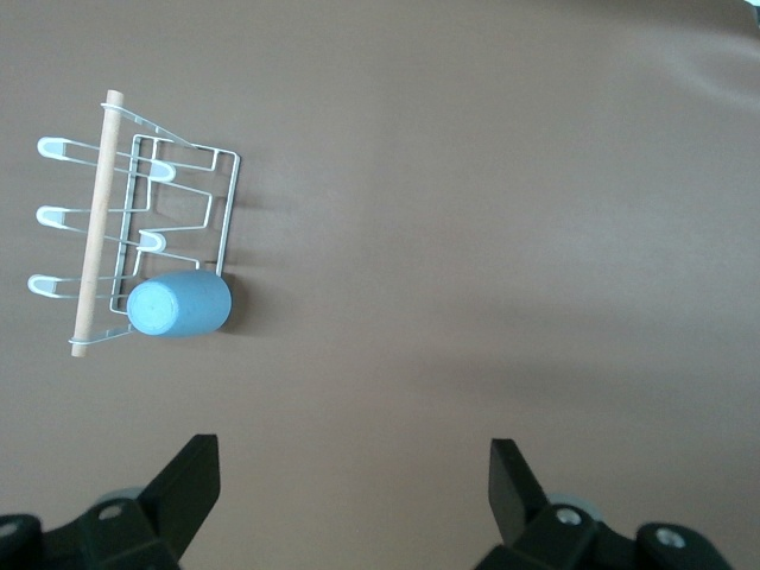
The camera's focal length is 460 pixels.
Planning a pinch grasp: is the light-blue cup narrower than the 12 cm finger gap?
Yes.
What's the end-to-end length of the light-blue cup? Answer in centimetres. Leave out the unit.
10.9
